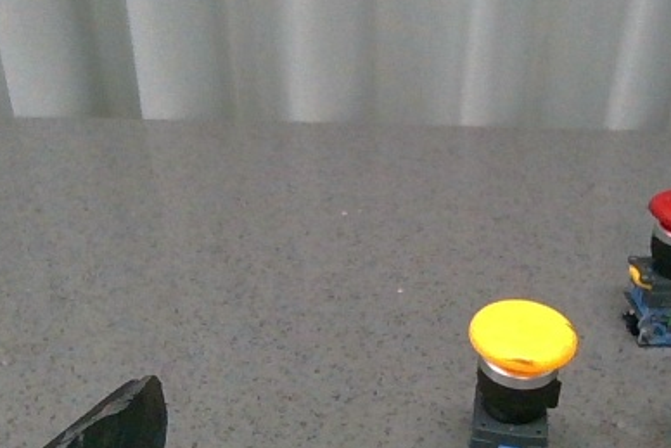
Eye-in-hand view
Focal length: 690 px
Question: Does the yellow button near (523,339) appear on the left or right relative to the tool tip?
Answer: Relative to the gripper, the yellow button near (523,339) is on the right.

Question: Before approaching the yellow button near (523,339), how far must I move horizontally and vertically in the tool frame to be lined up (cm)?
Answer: Aligning the claw with the yellow button near (523,339) in the gripper frame takes 4.3 centimetres to the right and 8.5 centimetres down.

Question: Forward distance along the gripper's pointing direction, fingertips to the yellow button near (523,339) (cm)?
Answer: The yellow button near (523,339) lies ahead of the gripper tips, along the gripper axis, by 11.8 centimetres.

